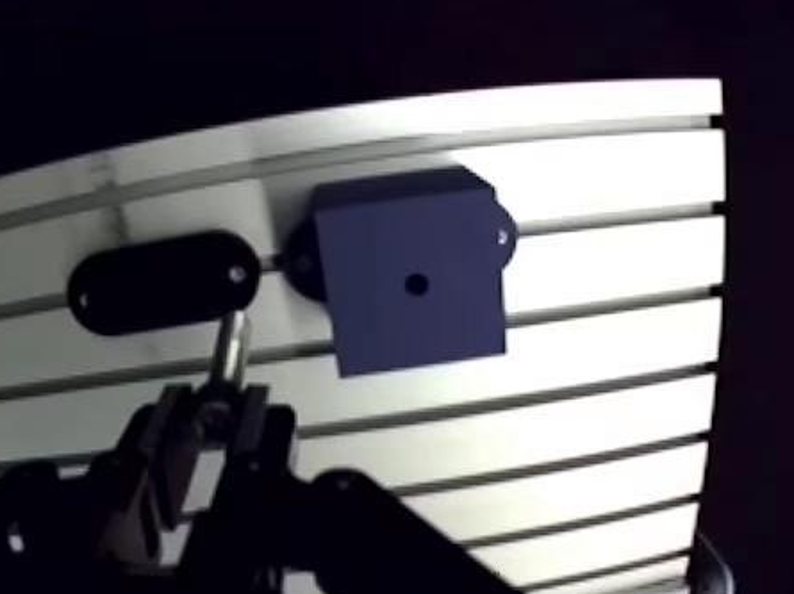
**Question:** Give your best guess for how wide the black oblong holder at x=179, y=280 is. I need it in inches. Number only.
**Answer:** 1.7

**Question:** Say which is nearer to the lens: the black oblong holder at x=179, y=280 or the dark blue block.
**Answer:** dark blue block

